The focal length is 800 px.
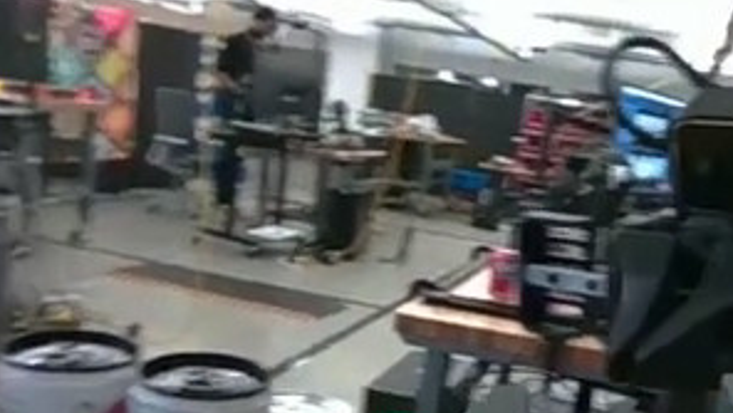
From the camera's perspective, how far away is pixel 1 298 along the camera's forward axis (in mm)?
3304

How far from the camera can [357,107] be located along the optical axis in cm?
580.3

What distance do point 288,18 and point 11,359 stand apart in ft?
18.32

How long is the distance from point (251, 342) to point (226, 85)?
2429mm

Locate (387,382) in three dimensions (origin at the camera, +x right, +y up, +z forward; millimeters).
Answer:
(63, -496, 2272)

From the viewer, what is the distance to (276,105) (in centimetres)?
581.2

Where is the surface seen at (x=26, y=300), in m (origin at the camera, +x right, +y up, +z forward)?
(-1.550, -0.453, 4.106)

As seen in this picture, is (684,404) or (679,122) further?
(684,404)

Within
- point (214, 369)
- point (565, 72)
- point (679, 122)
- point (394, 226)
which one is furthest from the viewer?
point (394, 226)

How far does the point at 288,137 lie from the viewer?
5.86 m

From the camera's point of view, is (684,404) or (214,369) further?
(684,404)

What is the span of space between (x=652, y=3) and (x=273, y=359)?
134.72 inches

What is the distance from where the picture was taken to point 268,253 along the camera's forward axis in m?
5.73

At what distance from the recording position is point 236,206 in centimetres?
591.6

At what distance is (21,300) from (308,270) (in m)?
1.78

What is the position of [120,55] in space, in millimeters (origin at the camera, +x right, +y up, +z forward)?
(-1553, 967, 5782)

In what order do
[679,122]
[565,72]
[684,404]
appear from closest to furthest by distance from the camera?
[679,122]
[684,404]
[565,72]

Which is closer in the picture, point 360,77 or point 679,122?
point 679,122

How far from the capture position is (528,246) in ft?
1.24

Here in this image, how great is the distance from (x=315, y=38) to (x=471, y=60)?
107.0cm

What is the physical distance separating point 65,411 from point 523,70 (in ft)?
17.75

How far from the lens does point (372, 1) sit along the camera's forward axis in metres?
5.65

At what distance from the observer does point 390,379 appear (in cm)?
229.3
